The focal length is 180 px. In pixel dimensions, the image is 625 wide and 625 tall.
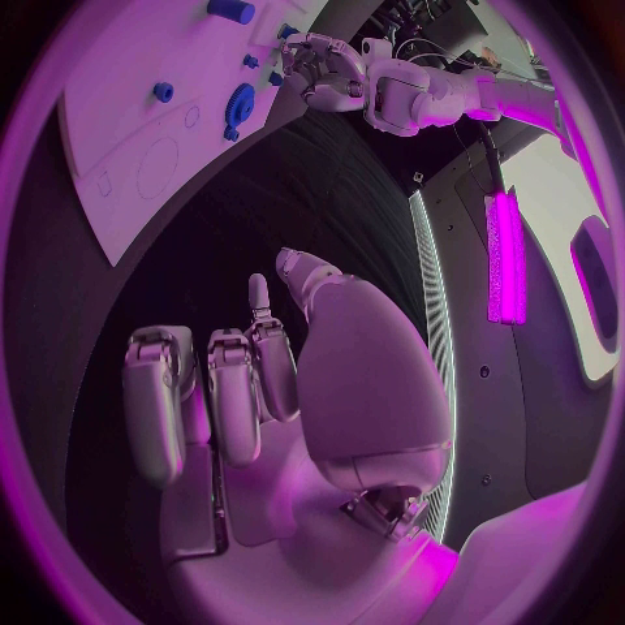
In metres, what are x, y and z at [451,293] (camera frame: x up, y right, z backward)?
(0.150, 1.470, -1.443)

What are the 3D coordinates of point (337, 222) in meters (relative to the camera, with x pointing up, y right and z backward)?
(0.487, 0.207, -1.124)

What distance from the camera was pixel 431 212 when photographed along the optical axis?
2.083 meters

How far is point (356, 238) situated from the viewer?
121.7 centimetres

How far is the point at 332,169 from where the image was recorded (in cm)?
124.4

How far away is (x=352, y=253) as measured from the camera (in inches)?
45.93

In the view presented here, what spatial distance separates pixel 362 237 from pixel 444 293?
107.2cm

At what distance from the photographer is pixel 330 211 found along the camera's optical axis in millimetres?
1092

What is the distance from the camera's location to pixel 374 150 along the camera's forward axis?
7.158 feet

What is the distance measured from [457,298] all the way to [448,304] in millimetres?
105

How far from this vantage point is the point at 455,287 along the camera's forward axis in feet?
4.663

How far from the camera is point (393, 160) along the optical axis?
2255 mm

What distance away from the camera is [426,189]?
235.2 centimetres

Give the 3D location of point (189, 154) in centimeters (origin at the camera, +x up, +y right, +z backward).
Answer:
(17.3, -16.1, -17.2)
